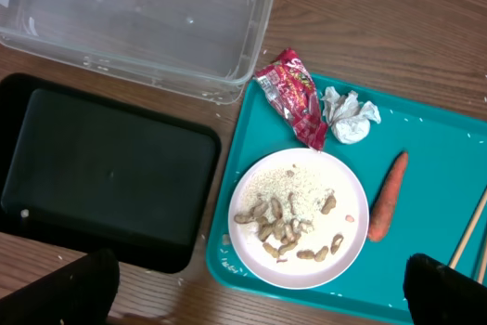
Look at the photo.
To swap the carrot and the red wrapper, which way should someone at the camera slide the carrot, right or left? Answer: left
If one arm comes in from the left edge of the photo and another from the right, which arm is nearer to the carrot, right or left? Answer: right
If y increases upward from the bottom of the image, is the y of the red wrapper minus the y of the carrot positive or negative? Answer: positive
